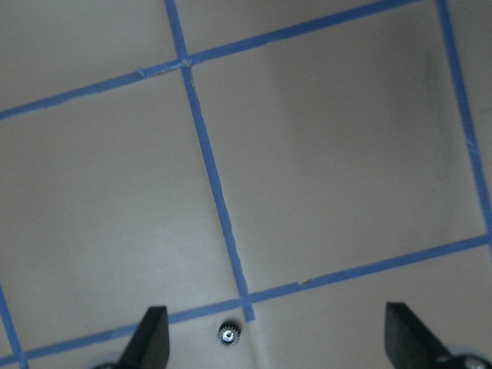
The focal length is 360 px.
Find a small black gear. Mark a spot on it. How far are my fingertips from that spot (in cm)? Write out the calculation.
Where the fingertips would meet: pixel (274, 314), depth ~ 16.0 cm
Small black gear: pixel (229, 330), depth ~ 35.9 cm
Forward = object depth - fingertip depth = 35.9 - 16.0 = 19.9 cm
Right of the fingertips ~ -3.0 cm
Down from the fingertips ~ 8.9 cm
Distance = sqrt(forward**2 + right**2 + down**2) = sqrt(19.9**2 + (-3.0)**2 + 8.9**2) = 22.0 cm
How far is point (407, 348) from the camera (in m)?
0.125
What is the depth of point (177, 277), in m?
0.357
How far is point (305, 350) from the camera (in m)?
0.361
